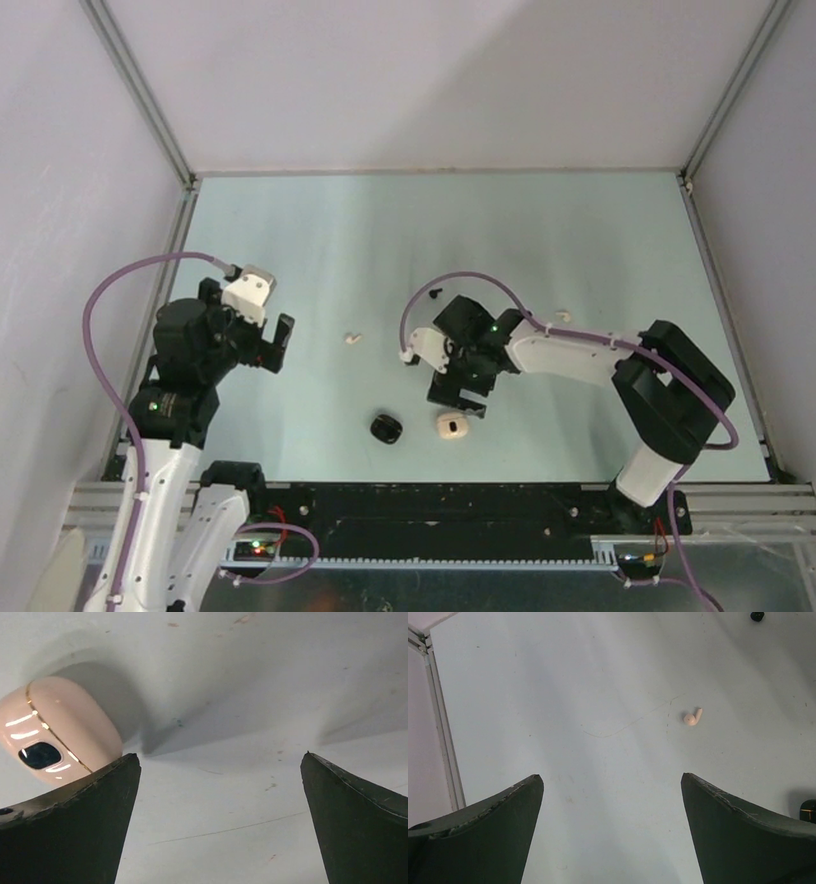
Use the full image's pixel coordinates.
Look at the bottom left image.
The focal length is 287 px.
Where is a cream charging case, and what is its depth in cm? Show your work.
Position in the image: (57, 732)
Endpoints: (14, 758), (96, 703)
Size in the image = sqrt((96 - 14)^2 + (758 - 703)^2) = 99 px
Physical size: about 4.1 cm
Distance from the camera = focal length * physical size / size in the image = 287 * 4.1 / 99 = 11.9 cm
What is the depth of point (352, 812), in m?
0.09
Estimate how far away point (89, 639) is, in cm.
12.2
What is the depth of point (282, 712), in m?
0.15
